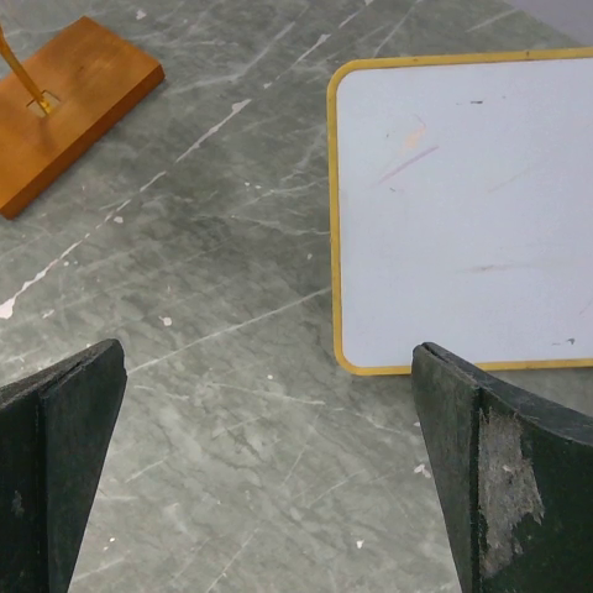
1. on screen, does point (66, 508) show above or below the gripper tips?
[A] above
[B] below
[B] below
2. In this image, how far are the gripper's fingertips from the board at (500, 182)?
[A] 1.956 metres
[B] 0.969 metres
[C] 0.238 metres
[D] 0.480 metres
[C] 0.238 metres
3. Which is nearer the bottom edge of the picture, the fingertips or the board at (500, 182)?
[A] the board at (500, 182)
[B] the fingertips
[B] the fingertips
